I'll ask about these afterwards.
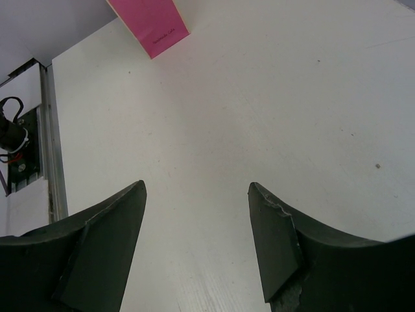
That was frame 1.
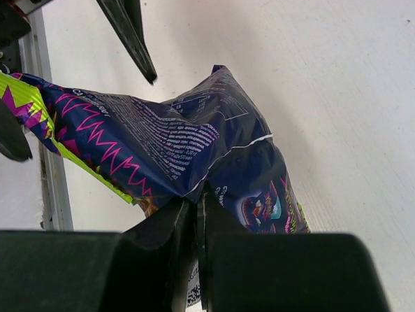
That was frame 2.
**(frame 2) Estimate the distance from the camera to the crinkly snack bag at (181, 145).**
12.5 centimeters

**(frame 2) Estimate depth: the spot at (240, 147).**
15.8 centimeters

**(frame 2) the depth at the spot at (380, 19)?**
36.5 centimeters

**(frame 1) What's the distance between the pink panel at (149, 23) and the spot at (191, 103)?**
20.0 centimeters

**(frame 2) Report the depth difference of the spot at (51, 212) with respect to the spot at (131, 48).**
27.3 centimeters

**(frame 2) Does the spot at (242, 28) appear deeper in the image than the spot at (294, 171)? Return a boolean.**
True

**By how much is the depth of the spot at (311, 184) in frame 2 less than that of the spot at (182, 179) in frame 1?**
10.0 centimeters

